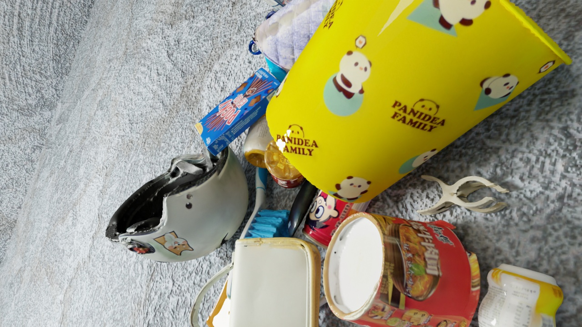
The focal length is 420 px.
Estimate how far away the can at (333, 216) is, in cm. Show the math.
Opposite edges: (302, 232), (369, 201)
True size across the line of sight ≈ 10.1 cm
Apparent size = √((369 − 302)² + (232 − 201)²) = 74 px
Distance = focal length × true size ÷ apparent size = 420 × 10.1 ÷ 74 = 57.3 cm
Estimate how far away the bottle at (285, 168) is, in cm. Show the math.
Opposite edges: (267, 145), (299, 185)
True size across the line of sight ≈ 7.4 cm
Apparent size = √((299 − 267)² + (185 − 145)²) = 51 px
Distance = focal length × true size ÷ apparent size = 420 × 7.4 ÷ 51 = 60.9 cm
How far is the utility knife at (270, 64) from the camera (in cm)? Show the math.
Opposite edges: (252, 40), (284, 78)
True size across the line of sight ≈ 9.4 cm
Apparent size = √((284 − 252)² + (78 − 40)²) = 50 px
Distance = focal length × true size ÷ apparent size = 420 × 9.4 ÷ 50 = 79.0 cm
